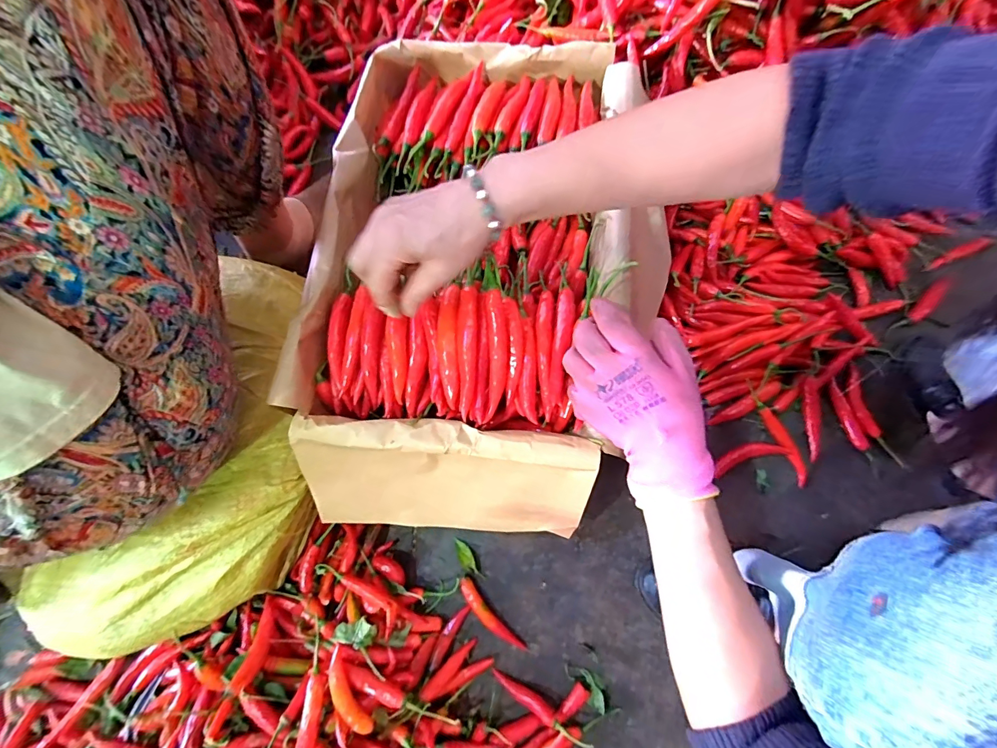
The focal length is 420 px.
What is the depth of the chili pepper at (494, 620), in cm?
51.9
